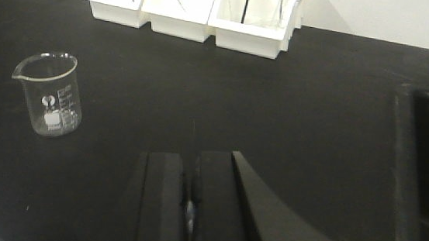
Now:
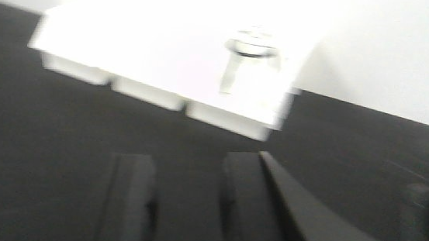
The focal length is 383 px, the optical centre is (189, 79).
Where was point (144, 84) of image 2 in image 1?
[176, 22]
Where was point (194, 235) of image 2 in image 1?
[224, 111]
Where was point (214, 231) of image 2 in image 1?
[239, 108]
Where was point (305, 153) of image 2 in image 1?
[308, 65]
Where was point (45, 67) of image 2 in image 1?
[95, 16]
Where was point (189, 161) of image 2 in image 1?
[217, 71]
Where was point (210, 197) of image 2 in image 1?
[235, 91]
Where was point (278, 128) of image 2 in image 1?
[287, 50]
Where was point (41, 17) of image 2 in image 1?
out of view
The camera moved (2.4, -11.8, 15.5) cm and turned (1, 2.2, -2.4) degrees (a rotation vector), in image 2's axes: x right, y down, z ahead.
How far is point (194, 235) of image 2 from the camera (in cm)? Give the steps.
Match in image 1: (224, 111)
Lens distortion: small
Corrected for the turn = (224, 111) rotated by (-1, -2.2, 2.4) degrees = (208, 119)
Disparity in y = 119 - 235 = -116 px
Pixels from centre = 119 - 79 = 40 px
Depth = (focal length × move down - pixels from centre × move ahead) / disparity = (383 × (-11.8) - 40 × 15.5) / (-116) = (-4519.4 - 620) / (-116) = -5139.4 / (-116) = 44.3 cm
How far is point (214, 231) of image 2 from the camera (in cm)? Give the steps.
Match in image 1: (239, 108)
Lens distortion: small
Corrected for the turn = (239, 108) rotated by (-1, -2.2, 2.4) degrees = (223, 116)
Disparity in y = 116 - 231 = -115 px
Pixels from centre = 116 - 79 = 37 px
Depth = (focal length × move down - pixels from centre × move ahead) / disparity = (383 × (-11.8) - 37 × 15.5) / (-115) = (-4519.4 - 573.5) / (-115) = -5092.9 / (-115) = 44.3 cm
